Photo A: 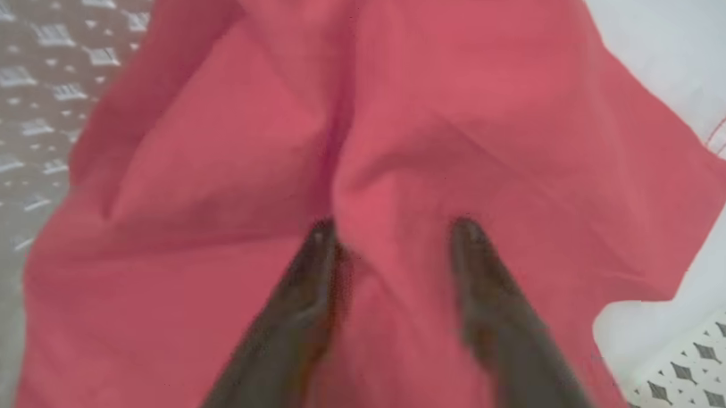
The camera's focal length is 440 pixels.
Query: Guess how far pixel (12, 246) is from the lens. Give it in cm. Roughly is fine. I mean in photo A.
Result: 12
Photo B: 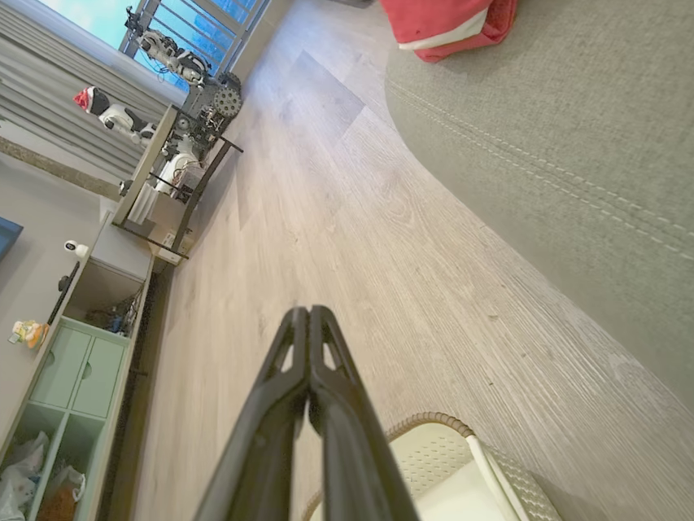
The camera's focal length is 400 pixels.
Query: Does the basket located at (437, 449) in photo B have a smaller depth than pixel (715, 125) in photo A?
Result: no
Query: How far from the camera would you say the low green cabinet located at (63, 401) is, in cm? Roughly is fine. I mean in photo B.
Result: 145
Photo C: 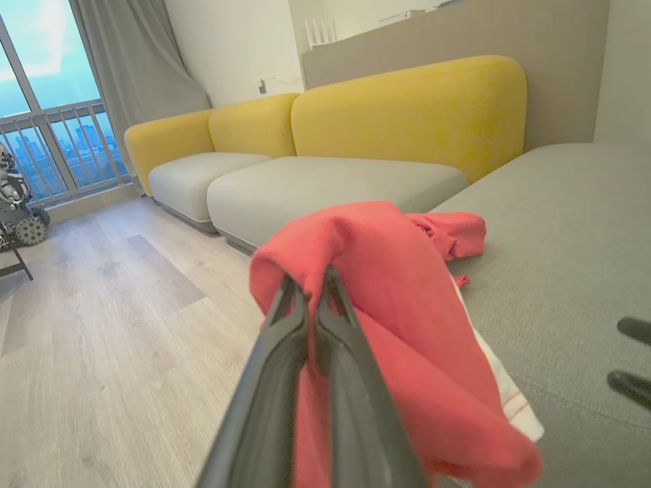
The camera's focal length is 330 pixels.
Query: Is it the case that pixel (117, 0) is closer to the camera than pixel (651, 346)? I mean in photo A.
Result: yes
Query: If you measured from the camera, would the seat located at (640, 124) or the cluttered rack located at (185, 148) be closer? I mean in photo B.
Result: seat
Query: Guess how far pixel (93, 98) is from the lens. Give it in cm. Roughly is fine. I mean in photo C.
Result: 307
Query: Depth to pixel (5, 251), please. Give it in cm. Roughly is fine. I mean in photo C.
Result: 240
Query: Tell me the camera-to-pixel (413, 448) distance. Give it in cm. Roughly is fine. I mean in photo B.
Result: 49
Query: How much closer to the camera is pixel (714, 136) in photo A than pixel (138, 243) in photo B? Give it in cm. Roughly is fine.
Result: 223
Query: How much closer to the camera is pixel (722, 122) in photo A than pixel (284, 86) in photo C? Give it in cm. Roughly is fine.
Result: 217
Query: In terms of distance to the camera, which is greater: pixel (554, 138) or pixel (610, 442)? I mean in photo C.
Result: pixel (554, 138)
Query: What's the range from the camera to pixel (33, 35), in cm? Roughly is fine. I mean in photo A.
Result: 8
